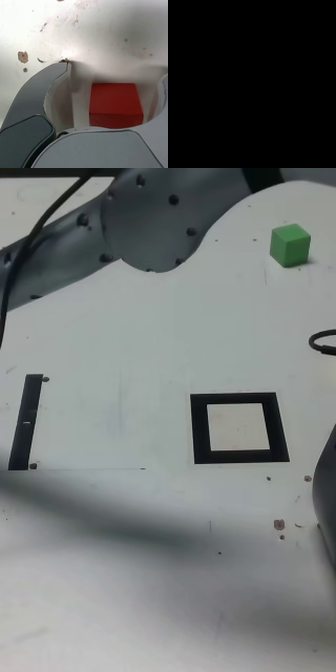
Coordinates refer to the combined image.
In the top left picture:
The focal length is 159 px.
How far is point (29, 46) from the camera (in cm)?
14.3
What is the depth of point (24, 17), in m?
0.128
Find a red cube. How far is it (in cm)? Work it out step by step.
Pixel: (115, 103)
Endpoints: (89, 105), (141, 105)
Apparent size = 141 - 89 = 52 px
Actual size: about 3.8 cm
Depth = focal length * actual size / apparent size = 159 * 3.8 / 52 = 11.6 cm
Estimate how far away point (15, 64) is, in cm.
15.7
